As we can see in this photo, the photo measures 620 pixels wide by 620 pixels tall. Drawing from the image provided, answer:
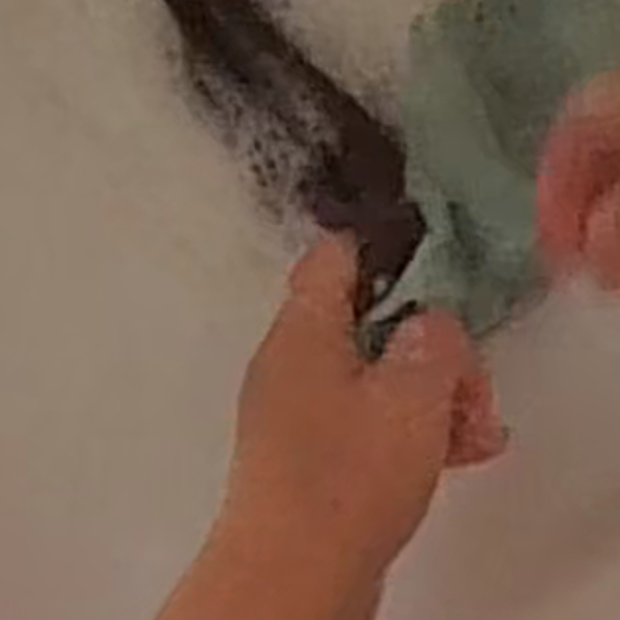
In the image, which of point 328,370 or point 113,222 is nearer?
point 328,370

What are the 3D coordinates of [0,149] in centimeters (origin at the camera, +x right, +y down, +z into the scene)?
(-9.6, -5.1, 47.8)

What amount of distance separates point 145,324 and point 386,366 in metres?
0.127

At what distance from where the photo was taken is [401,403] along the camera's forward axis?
1.255 ft

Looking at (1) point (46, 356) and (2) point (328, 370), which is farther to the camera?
(1) point (46, 356)

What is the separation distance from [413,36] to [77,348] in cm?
14.6

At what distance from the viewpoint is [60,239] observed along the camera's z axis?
0.485 meters

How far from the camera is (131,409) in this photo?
48.8cm

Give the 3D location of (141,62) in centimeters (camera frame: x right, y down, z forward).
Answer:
(-5.5, -8.0, 48.7)

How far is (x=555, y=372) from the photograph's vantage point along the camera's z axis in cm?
43.8

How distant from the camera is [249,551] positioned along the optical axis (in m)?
0.361

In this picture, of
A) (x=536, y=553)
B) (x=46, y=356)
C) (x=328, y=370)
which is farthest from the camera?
(x=46, y=356)

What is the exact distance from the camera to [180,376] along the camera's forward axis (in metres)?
0.494

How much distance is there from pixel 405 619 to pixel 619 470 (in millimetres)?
75

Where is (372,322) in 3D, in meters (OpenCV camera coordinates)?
(0.017, 0.003, 0.399)

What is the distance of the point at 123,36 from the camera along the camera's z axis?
0.486m

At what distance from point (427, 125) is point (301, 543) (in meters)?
0.161

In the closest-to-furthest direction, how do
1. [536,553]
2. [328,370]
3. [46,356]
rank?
1. [328,370]
2. [536,553]
3. [46,356]

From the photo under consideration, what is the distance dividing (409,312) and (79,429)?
132 millimetres

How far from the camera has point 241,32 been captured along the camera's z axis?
483 mm

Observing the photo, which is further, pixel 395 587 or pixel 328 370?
pixel 395 587

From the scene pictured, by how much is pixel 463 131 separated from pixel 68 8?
0.133 meters

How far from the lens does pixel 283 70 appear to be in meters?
0.487
